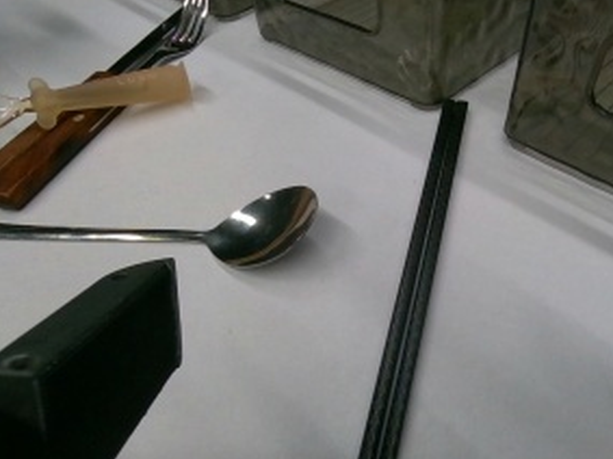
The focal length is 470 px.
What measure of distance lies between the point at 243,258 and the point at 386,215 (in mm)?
59

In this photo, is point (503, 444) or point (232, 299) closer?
point (503, 444)

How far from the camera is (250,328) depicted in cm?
16.4

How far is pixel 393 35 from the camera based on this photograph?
226mm

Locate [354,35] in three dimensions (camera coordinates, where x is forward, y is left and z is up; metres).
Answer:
(0.247, -0.026, 0.102)

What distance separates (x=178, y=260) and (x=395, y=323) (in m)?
0.09

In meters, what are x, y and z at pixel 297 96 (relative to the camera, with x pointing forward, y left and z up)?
(0.263, 0.004, 0.074)

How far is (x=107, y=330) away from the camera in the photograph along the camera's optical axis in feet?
0.23

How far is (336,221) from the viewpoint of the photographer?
0.633 feet

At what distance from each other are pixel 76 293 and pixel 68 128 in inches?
4.19

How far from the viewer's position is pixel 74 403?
0.204 ft

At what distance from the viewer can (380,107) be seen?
0.799ft

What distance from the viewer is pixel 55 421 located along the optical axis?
0.06 m

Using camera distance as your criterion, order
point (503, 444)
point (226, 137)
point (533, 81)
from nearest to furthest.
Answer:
point (503, 444) → point (533, 81) → point (226, 137)

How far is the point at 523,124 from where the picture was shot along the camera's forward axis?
0.20 meters

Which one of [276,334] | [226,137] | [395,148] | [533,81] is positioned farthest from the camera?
[226,137]

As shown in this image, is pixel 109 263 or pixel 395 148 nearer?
pixel 109 263

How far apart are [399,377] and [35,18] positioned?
0.42m

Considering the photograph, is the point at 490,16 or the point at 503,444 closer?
the point at 503,444

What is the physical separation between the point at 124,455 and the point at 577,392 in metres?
0.13

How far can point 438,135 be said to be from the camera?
0.715ft

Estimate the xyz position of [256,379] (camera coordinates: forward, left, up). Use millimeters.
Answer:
(150, 15, -48)

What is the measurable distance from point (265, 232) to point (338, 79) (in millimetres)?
130
